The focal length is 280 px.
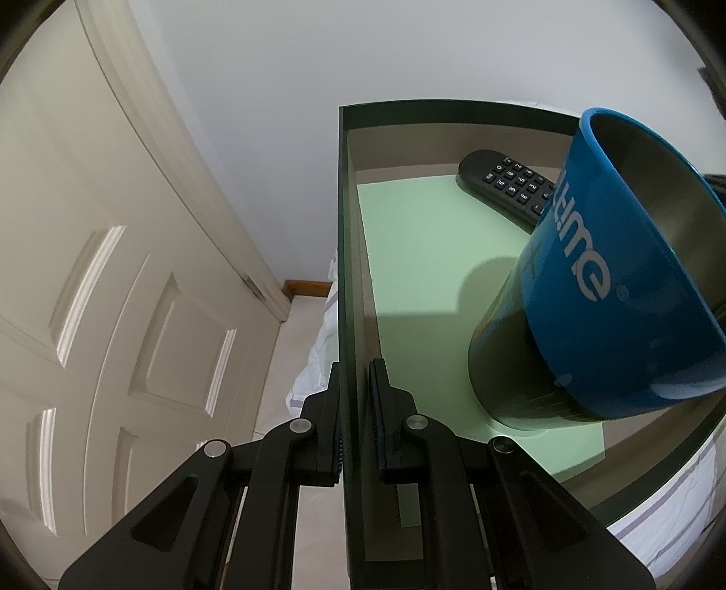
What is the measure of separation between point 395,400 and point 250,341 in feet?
3.253

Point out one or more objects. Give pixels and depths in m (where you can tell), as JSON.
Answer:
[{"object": "blue mug", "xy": [613, 295]}, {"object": "dark cylindrical container", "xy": [508, 363]}, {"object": "dark-rimmed box", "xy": [454, 111], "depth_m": 0.178}, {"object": "black remote", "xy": [504, 182], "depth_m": 0.177}, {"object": "green liner", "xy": [422, 254], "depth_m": 0.183}, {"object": "cream panelled door", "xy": [114, 272]}]

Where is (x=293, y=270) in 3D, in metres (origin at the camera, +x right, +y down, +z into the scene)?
(-0.262, -0.128, 1.097)

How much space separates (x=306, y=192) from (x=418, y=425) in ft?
2.500

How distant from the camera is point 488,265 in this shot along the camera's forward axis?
0.170 m

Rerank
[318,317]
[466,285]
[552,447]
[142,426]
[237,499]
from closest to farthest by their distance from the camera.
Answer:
[237,499] < [552,447] < [466,285] < [142,426] < [318,317]

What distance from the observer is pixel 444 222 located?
0.190 m

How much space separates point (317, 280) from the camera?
1.132 m

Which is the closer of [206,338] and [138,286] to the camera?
[138,286]

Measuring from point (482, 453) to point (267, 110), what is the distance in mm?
699

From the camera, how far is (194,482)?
0.050 m

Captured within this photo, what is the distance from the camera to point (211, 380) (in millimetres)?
772

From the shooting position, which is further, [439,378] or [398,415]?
[439,378]

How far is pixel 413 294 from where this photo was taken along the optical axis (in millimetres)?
172

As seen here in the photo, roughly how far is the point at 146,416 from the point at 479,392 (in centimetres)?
75.2

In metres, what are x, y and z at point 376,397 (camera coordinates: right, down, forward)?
(0.007, 0.033, 0.091)

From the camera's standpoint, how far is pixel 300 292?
1209mm

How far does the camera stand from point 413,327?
0.164 m
